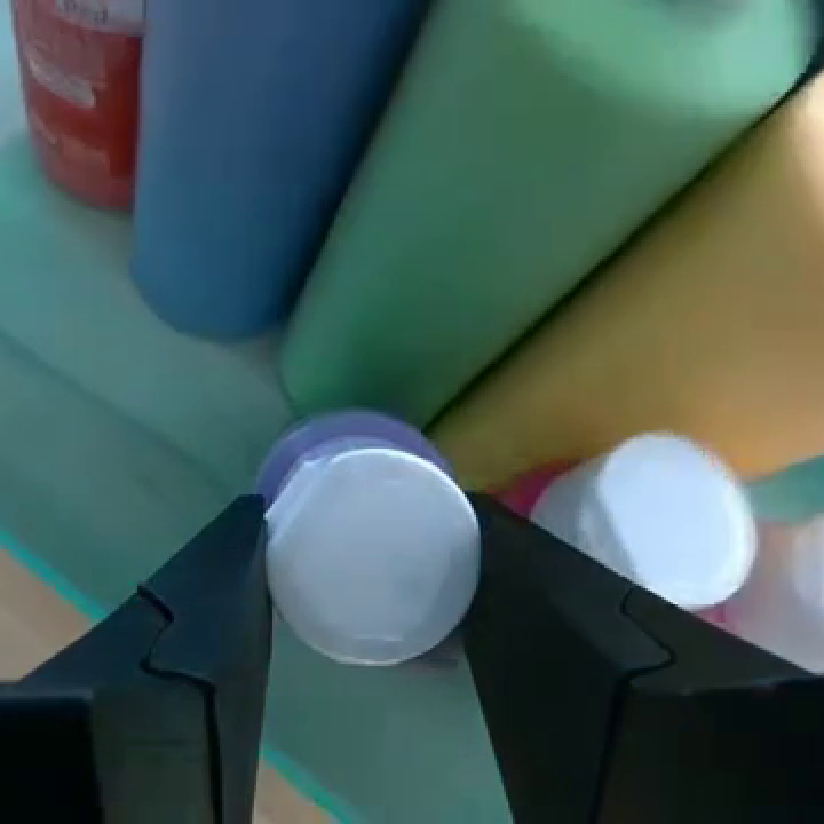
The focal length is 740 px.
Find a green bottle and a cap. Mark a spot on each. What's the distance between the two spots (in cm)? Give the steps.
Green bottle: pixel (573, 101), depth ≈ 9.0 cm
Cap: pixel (369, 516), depth ≈ 9.3 cm
Gap in the image plane ≈ 5.7 cm
Depth gap = 9.3 - 9.0 = 0.3 cm
Straight-line distance = sqrt(gap in the image plane^2 + depth gap^2) = sqrt(5.7^2 + 0.3^2) = 5.7 cm
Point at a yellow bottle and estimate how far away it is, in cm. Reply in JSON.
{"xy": [818, 305], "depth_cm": 9.1}
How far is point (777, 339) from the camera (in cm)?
9.8
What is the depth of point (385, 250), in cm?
13.5
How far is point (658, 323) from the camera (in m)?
0.12
